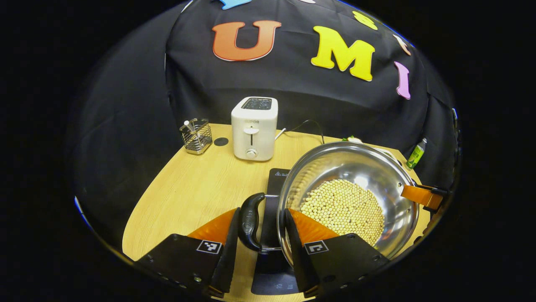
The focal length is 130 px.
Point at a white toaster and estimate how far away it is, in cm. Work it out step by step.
Location: (253, 114)
Opposite edges: (231, 126), (275, 130)
Span in the image = √((275 − 231)² + (130 − 126)²) = 44 px
Real span ≈ 11.0 cm
Depth = focal length × real span / span in the image = 130 × 11.0 / 44 = 32.5 cm
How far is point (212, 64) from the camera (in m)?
0.425
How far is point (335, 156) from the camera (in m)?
0.219
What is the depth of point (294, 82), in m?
0.485
